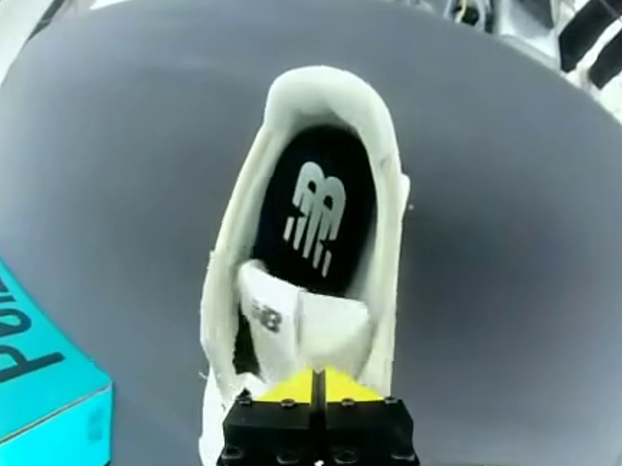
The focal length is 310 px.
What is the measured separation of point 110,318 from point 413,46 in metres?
0.35

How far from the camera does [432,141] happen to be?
200 millimetres

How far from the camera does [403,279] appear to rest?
7.70 inches

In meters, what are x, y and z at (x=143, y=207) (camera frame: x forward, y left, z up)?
(0.227, 0.140, 0.023)

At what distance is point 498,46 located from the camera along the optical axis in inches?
7.79

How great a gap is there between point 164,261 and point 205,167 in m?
0.08

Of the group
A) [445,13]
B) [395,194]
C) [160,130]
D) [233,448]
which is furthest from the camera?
[445,13]

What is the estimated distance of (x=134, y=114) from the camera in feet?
0.78

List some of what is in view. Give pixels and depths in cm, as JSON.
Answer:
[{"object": "tongue", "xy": [293, 318], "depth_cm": 11.0}, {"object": "dark insole", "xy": [314, 210], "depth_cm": 16.7}]

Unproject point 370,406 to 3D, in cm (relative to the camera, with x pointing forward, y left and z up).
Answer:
(8.3, -1.9, -5.5)

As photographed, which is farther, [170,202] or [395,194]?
[170,202]

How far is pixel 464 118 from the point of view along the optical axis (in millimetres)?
198

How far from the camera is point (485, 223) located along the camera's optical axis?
19.1 centimetres

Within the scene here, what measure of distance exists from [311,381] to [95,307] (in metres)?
0.24

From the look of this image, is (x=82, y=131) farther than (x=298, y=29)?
Yes

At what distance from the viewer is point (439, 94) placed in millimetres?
202

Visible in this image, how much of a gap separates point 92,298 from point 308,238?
0.22m

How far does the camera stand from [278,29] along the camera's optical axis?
22.5 cm
